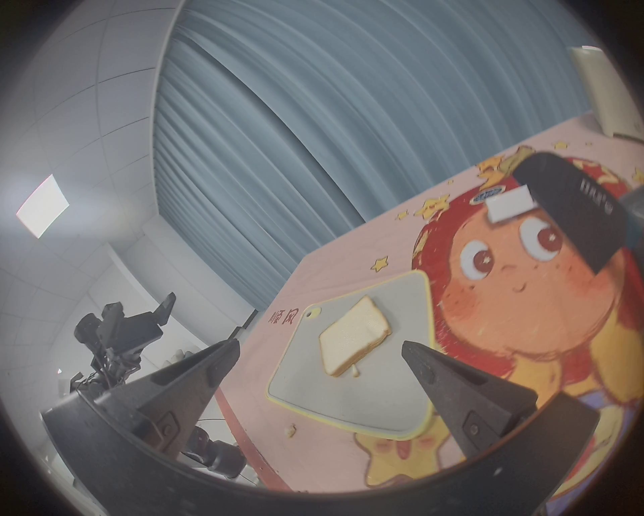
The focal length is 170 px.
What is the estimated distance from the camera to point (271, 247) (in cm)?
166.8

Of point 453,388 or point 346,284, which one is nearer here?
point 453,388

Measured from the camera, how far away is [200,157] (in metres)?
1.25

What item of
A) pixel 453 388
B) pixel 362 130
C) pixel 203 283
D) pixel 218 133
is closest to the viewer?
pixel 453 388

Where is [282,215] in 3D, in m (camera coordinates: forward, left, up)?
(1.327, 0.307, 0.328)

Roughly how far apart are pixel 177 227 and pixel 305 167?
3072 millimetres

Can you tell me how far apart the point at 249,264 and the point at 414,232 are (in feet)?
7.00

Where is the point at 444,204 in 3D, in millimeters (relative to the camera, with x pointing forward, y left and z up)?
(285, -237, 102)

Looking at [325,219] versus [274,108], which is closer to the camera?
[274,108]

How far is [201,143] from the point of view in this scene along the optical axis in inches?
44.89

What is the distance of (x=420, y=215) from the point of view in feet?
1.06

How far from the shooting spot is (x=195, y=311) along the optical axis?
110.57 inches

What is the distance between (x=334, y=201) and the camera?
1.03m

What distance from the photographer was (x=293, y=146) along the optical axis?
2.926ft

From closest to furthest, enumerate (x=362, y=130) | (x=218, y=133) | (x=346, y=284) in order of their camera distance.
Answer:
1. (x=346, y=284)
2. (x=362, y=130)
3. (x=218, y=133)

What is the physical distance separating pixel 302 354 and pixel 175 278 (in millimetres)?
3716

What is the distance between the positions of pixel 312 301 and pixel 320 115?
905mm

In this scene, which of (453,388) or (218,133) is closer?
(453,388)

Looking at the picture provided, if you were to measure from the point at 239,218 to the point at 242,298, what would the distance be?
223.8 centimetres

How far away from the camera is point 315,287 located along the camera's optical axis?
1.403ft

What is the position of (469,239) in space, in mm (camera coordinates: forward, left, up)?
(187, -196, 24)

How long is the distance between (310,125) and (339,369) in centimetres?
104.4

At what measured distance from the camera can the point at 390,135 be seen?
0.69 meters
